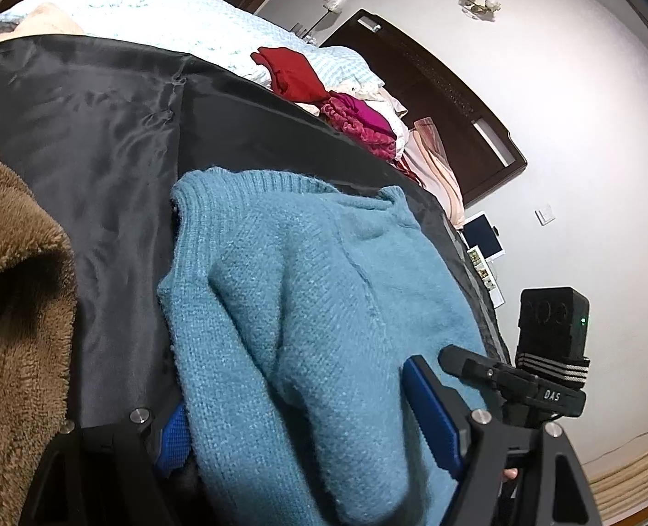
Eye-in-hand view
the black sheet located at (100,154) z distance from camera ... 12 cm
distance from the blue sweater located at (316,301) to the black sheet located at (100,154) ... 15 cm
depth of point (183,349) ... 9 cm
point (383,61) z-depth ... 155 cm
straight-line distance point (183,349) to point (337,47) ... 200 cm
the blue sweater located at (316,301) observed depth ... 10 cm
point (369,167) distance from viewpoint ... 39 cm
